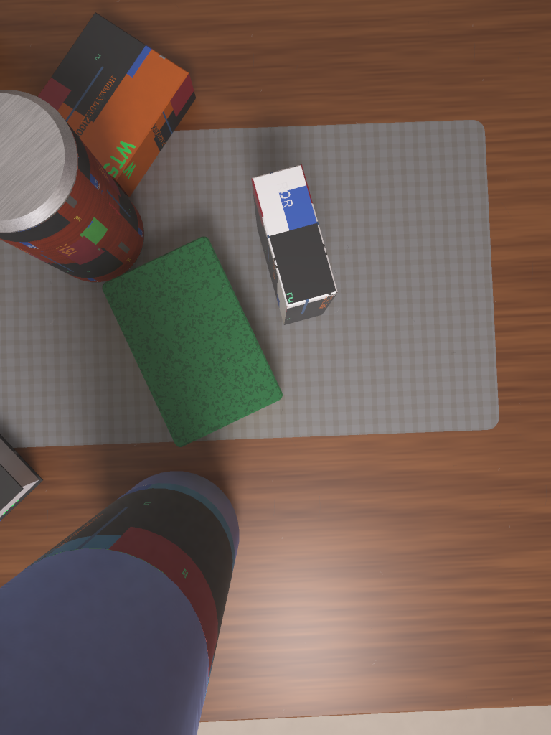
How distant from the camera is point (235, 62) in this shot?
0.34 metres

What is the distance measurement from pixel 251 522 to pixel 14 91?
27.9 centimetres

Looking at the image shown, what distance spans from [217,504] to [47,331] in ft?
0.56

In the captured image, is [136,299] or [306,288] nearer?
[306,288]

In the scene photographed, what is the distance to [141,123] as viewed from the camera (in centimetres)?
31.3

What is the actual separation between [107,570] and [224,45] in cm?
34.8

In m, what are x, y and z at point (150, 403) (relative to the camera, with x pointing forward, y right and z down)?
(0.338, -0.087, 0.025)

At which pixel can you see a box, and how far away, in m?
(293, 244), 0.253 m

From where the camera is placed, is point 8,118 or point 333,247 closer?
point 8,118

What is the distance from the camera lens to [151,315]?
30.0cm

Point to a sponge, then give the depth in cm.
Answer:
(191,341), 29.9 cm

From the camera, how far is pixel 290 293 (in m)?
0.25

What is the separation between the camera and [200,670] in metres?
0.17

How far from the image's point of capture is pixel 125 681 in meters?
0.12

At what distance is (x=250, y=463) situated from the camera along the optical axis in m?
0.34

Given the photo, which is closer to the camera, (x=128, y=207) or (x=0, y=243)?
(x=128, y=207)

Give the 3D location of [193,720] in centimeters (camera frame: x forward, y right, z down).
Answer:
(14.8, -2.5, 10.7)

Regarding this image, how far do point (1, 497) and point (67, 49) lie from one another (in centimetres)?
31.0

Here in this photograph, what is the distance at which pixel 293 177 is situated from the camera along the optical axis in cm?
25.4
